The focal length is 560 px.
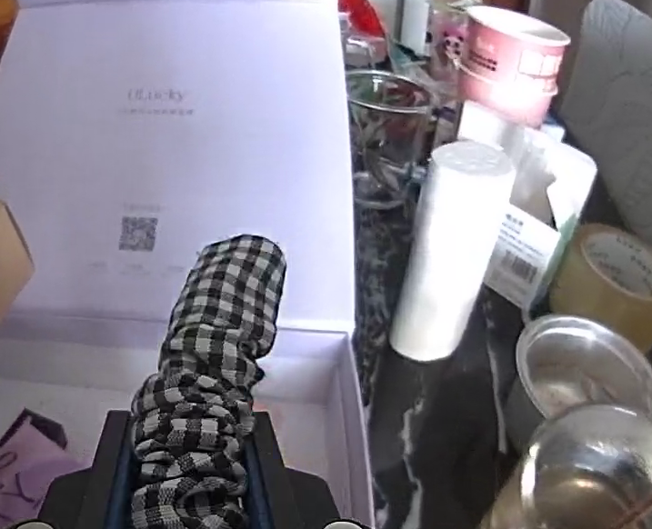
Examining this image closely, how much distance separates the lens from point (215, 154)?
0.970ft

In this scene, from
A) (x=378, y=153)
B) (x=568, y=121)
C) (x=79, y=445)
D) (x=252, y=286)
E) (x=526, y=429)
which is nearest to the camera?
(x=252, y=286)

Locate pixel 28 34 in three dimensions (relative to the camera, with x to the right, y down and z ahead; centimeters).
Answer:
(-19.0, -15.9, 31.3)

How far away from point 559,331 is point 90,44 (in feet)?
1.109

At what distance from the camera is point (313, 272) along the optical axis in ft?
0.922

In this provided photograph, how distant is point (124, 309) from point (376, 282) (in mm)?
197

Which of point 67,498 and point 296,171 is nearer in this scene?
point 67,498

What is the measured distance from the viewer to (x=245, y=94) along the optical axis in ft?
1.023

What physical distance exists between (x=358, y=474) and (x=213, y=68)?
0.239 metres

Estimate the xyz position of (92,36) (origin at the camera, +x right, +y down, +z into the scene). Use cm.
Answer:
(-14.3, -15.0, 31.6)

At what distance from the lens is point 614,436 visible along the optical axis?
0.188 meters

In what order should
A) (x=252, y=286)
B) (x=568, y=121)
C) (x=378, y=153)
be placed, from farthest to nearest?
1. (x=568, y=121)
2. (x=378, y=153)
3. (x=252, y=286)

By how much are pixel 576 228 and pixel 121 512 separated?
40.3 centimetres

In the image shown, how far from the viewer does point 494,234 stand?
1.002 feet

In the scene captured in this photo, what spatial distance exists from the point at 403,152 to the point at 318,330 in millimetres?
275

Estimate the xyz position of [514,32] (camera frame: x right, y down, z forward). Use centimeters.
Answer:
(14.8, -16.9, 37.8)

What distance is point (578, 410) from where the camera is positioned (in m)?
0.185

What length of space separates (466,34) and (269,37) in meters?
0.169

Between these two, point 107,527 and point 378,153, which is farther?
point 378,153

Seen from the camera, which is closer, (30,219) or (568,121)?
(30,219)

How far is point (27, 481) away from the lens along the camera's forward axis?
0.203 m

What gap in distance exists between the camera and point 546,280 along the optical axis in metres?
0.396

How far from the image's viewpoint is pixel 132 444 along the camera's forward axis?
0.326 feet
